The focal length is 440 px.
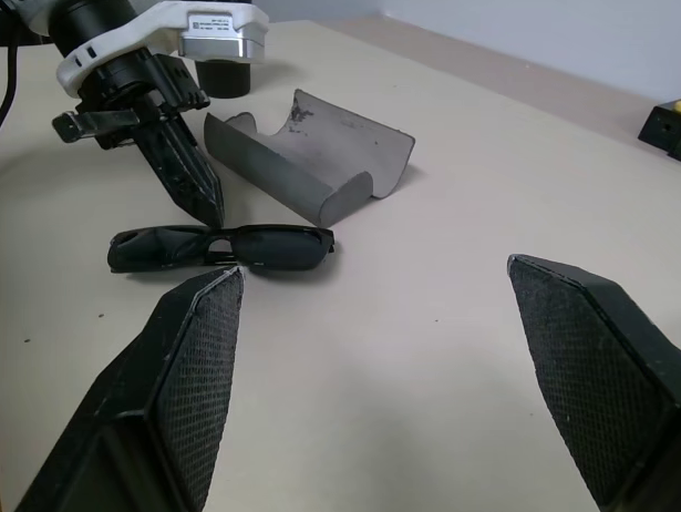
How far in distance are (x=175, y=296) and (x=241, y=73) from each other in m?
0.49

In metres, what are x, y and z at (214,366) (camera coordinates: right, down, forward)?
(-0.023, 0.020, 0.078)

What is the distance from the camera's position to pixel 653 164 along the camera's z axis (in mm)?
445

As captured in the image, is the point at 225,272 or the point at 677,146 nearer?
the point at 225,272

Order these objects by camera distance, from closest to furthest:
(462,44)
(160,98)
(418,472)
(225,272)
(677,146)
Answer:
(225,272), (418,472), (160,98), (677,146), (462,44)

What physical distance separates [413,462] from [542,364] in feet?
0.38

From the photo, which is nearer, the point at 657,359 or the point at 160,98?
the point at 657,359

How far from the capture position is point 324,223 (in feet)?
1.03

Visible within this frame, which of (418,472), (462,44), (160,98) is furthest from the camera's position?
(462,44)

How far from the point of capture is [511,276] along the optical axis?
0.338 ft

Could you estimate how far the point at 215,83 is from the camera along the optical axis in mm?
487

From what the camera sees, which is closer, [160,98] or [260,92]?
[160,98]

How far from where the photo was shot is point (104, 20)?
0.25 m

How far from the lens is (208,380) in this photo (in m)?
0.07

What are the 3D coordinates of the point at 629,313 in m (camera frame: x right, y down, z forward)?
(0.045, 0.009, 0.069)

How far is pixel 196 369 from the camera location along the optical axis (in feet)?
0.23

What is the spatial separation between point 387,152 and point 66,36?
24.1 centimetres

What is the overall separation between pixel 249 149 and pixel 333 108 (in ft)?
0.35

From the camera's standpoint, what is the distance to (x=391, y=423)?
199mm

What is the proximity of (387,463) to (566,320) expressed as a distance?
0.13 meters

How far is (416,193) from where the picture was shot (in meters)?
0.36

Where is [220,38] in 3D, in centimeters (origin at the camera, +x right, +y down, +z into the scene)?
(-6.2, -11.4, 22.7)

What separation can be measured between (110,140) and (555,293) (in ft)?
0.91
